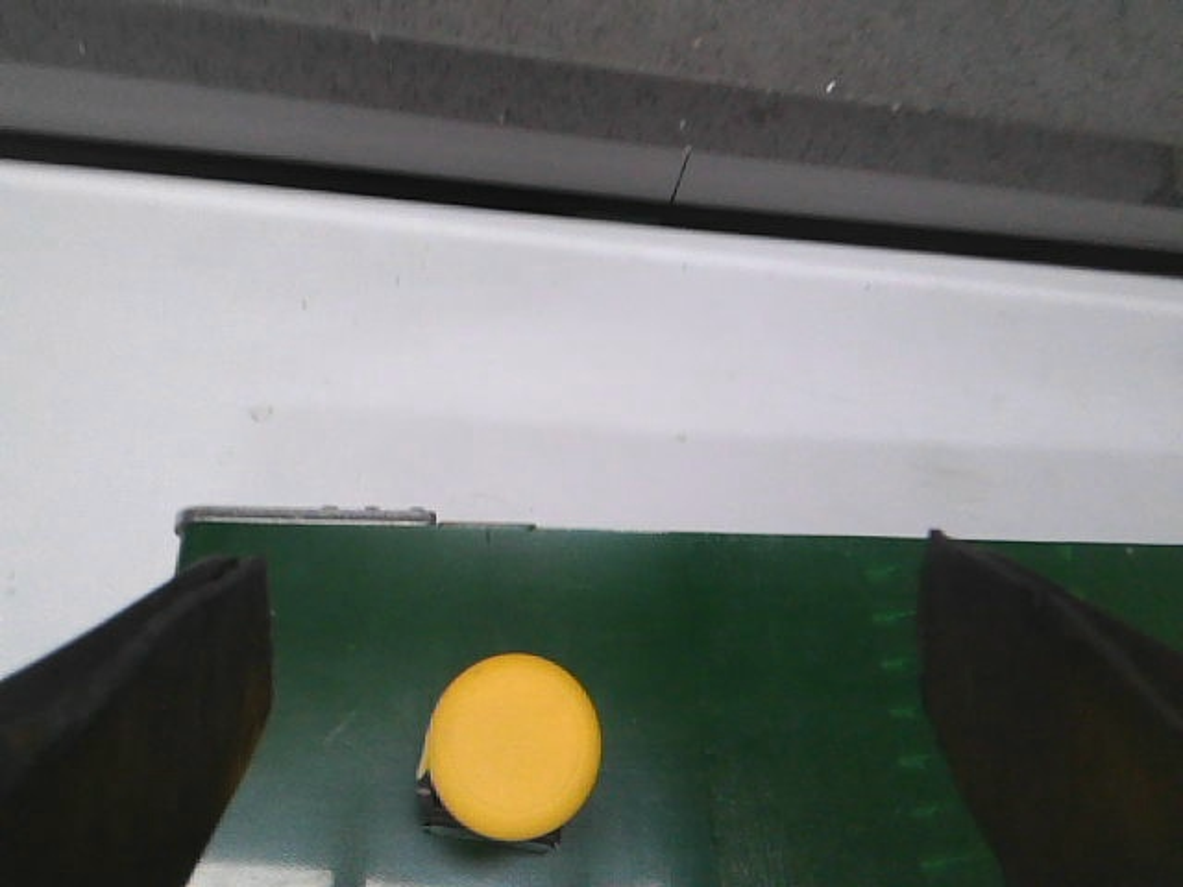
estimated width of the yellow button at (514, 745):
4.0 centimetres
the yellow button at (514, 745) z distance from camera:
20.0 centimetres
